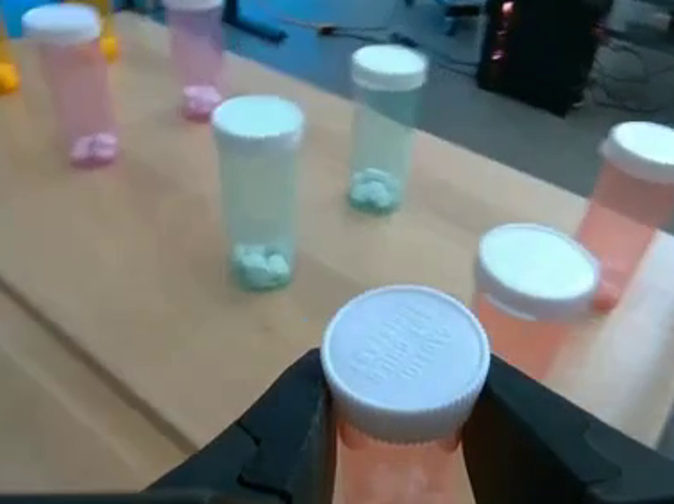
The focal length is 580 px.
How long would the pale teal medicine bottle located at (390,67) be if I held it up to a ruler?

6.6 cm

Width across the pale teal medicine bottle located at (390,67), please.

2.3 cm

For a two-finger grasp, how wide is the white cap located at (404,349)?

2.5 cm

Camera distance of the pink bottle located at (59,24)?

21.5 cm

